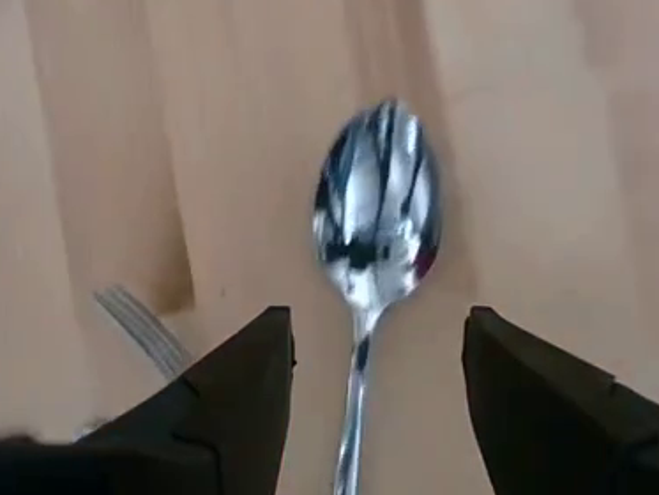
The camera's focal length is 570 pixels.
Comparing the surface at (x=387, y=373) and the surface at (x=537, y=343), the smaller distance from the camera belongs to the surface at (x=537, y=343).
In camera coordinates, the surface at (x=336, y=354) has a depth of 19 centimetres.
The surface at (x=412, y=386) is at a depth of 18 centimetres.
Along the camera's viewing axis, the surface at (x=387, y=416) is 18 centimetres out.
